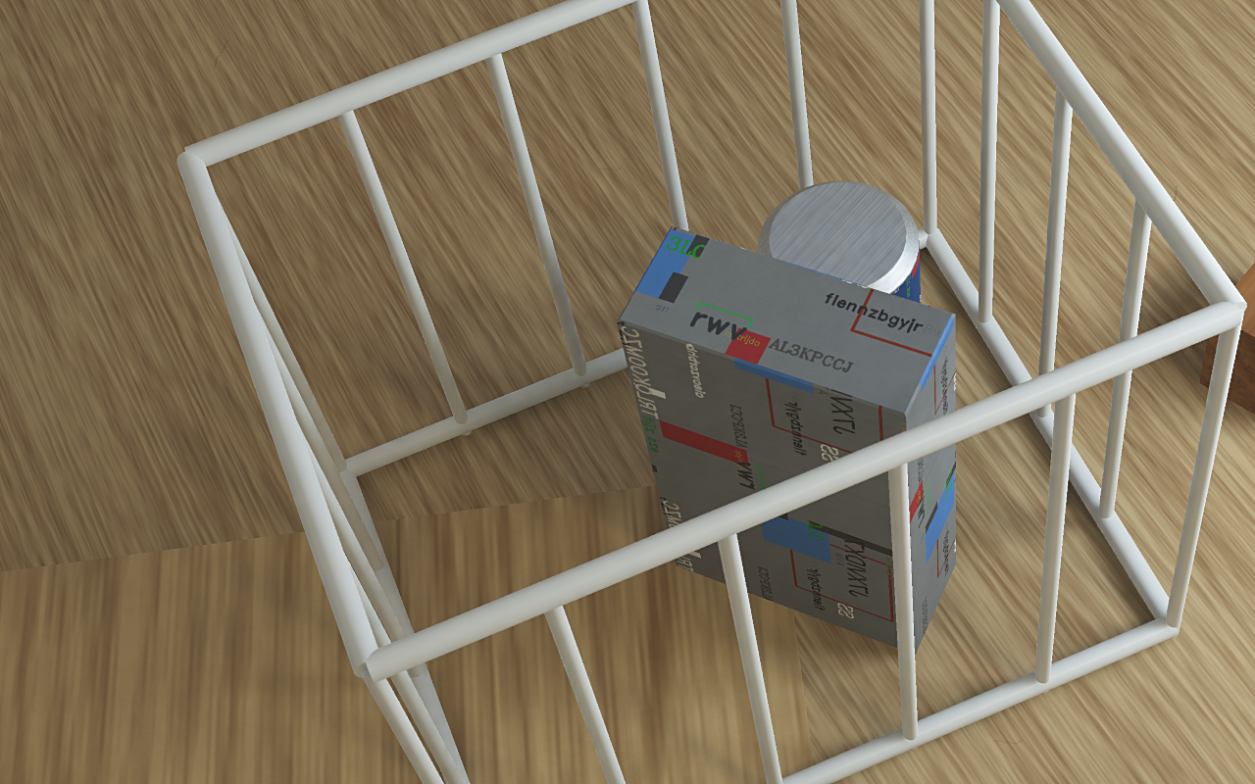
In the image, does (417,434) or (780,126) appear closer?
(417,434)

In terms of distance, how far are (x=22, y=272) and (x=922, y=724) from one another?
1.438 ft

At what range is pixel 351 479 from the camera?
798 millimetres

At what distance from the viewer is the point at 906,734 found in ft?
2.317

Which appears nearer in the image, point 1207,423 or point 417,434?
point 1207,423

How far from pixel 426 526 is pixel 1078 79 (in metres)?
0.315

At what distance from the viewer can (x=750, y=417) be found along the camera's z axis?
645 mm

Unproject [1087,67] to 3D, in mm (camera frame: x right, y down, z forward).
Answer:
(195, -138, 871)

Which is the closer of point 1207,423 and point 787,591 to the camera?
point 1207,423

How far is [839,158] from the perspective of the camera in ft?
2.831

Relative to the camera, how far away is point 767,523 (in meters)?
0.702

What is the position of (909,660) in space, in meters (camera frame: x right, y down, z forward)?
(0.090, 0.086, 0.656)

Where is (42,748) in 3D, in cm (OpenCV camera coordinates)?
(-21.7, 13.2, 76.3)

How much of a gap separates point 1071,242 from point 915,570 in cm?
20.0

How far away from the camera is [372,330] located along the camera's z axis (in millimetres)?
847

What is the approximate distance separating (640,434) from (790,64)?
0.546ft

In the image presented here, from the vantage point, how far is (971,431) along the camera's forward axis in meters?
0.551

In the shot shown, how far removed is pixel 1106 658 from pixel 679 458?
0.549 ft

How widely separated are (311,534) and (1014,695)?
27.7 cm

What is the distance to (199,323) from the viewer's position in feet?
2.824

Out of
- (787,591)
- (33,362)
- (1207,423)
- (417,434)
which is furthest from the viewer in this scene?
(33,362)

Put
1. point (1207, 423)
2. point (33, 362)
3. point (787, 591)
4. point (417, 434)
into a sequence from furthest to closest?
point (33, 362), point (417, 434), point (787, 591), point (1207, 423)

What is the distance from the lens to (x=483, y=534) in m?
0.787
